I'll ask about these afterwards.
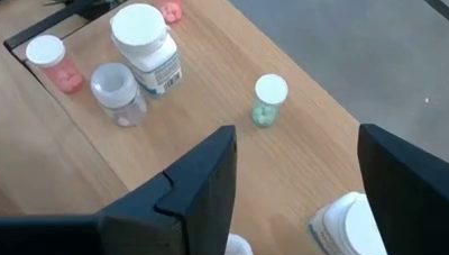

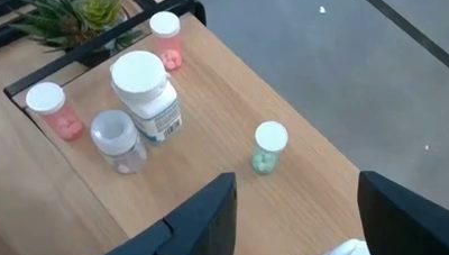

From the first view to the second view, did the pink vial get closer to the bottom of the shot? yes
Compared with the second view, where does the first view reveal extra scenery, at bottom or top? bottom
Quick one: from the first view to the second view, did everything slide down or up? down
